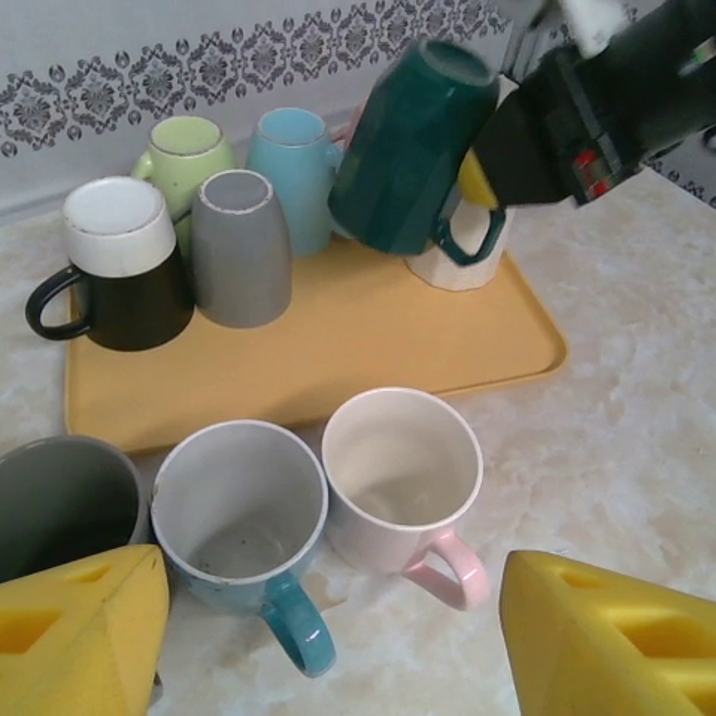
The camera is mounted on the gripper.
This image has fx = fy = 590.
To line up with the flat mustard-yellow tray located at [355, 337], the gripper must shift right.
To line up with the dark grey round mug located at [45, 515], the gripper must shift left.
To line up with the light blue mug located at [296, 172], the gripper must shift left.
To line up with the dark green glazed mug located at [407, 142], the gripper must shift right.
To line up with the plain grey mug located at [242, 246], the gripper must shift left.
To line up with the light green mug located at [188, 157], the gripper must shift left.
Projected onto the approach axis, the distance from the fingertips to the light blue mug located at [296, 172] comes to 0.41 meters.
Measured at the fingertips, my distance to the teal handle is 0.18 meters.
